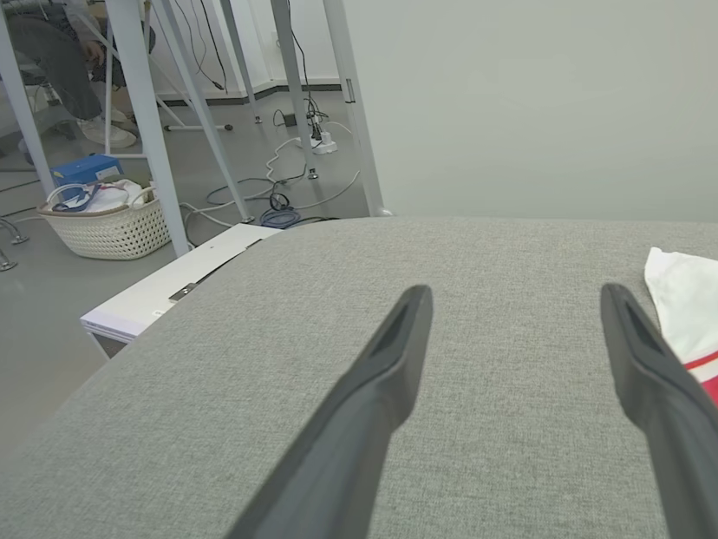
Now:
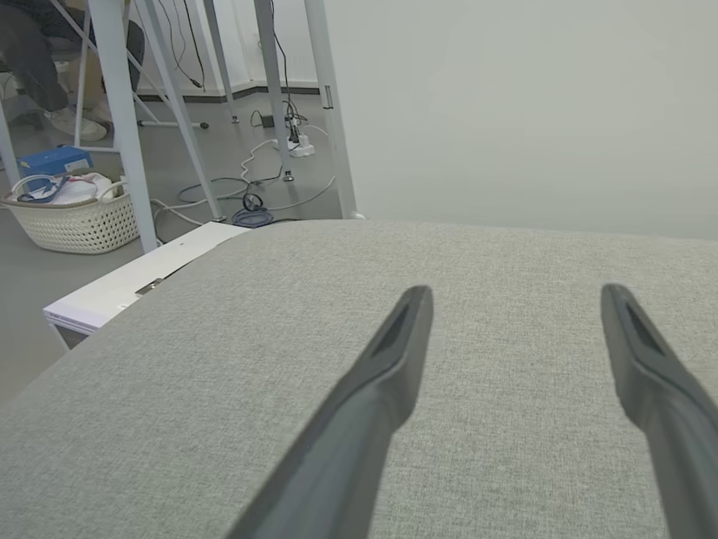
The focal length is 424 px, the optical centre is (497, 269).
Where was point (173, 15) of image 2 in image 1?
[192, 18]
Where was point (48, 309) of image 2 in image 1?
[85, 318]
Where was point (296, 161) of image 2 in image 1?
[319, 159]
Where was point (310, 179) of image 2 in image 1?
[334, 176]
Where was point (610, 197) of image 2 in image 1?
[649, 181]
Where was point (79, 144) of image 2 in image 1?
[109, 152]
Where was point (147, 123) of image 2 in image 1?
[174, 128]
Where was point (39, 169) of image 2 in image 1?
[72, 178]
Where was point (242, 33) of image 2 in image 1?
[260, 33]
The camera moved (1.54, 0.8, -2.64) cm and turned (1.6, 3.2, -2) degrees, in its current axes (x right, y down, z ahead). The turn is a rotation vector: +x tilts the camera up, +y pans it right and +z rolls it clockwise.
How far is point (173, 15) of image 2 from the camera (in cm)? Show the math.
Match in image 1: (192, 18)
Lens distortion: too large to triangulate
Depth by eye ~ 228.5 cm
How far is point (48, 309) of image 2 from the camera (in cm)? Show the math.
Match in image 1: (85, 318)
Lens distortion: too large to triangulate
Depth by eye ~ 63.4 cm
